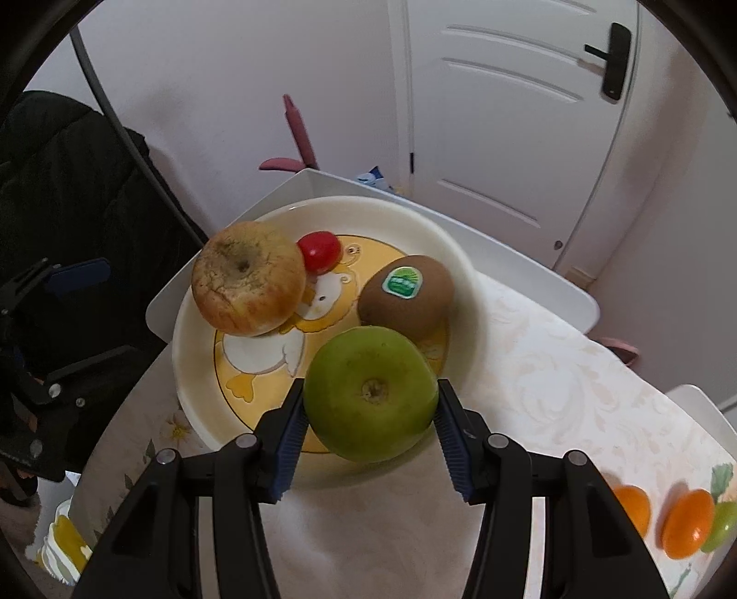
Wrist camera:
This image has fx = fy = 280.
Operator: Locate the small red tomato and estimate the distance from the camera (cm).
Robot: (320, 251), 18.7 centimetres
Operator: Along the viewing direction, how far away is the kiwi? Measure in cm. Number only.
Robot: 14.6
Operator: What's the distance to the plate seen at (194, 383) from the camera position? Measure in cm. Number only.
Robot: 14.5
